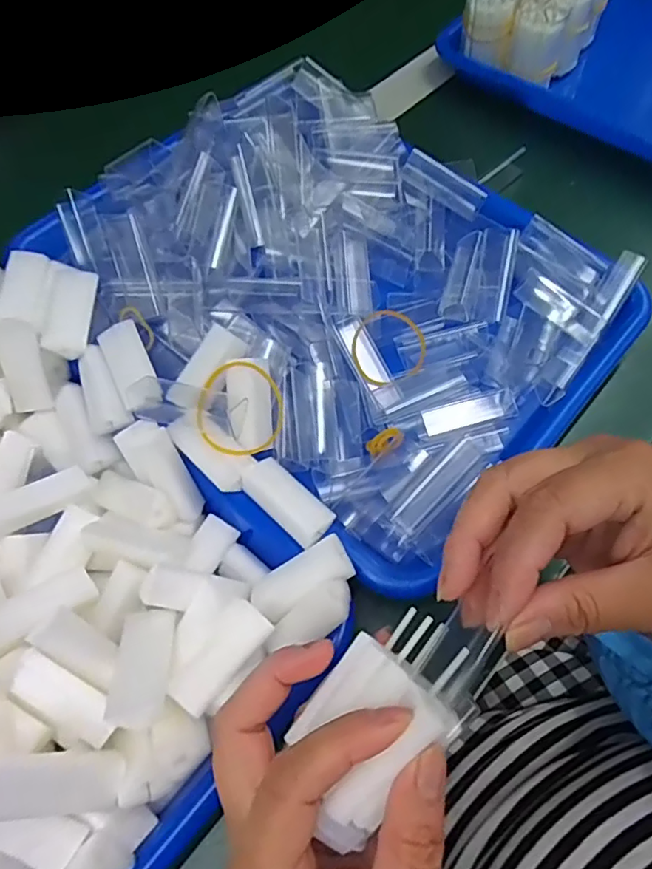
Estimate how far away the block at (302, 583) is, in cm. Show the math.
Endpoints: (255, 607), (346, 552)
Physical span ≈ 4.7 cm
Apparent span = sqrt((346 - 255)^2 + (607 - 552)^2) = 106 px
Focal length ≈ 570 px
Depth = focal length * physical span / apparent span = 570 * 4.7 / 106 = 25.3 cm
